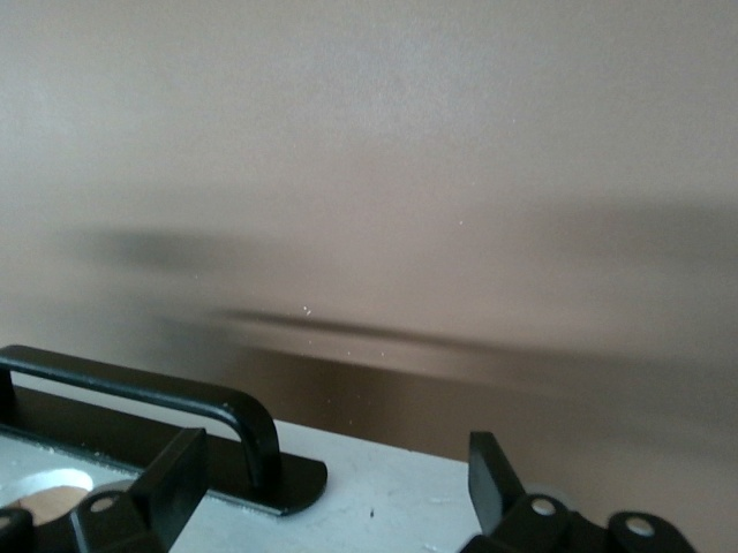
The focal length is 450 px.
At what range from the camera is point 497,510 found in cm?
11.5

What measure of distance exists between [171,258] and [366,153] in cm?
18.7

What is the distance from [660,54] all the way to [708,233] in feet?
0.296

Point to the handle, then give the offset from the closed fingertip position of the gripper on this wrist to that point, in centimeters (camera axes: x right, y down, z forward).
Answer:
(138, 392), offset (-9.4, -0.9, 3.5)

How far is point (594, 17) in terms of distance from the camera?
21.4 cm

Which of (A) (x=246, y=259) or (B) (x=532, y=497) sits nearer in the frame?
(B) (x=532, y=497)

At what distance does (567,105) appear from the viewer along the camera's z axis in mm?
228

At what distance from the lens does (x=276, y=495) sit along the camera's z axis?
180mm

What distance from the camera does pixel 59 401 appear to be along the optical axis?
0.818ft

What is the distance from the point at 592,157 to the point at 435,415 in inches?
7.43

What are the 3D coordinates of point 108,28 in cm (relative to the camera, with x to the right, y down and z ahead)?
(-18.9, -18.0, 31.8)

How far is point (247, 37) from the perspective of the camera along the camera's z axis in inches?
11.07

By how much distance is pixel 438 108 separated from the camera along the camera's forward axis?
251 millimetres

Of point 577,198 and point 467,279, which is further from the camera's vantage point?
point 467,279

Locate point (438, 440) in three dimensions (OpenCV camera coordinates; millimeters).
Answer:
(47, 114, 311)

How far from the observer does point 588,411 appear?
0.879 feet

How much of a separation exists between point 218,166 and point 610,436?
0.311 m

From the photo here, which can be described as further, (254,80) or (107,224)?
(107,224)
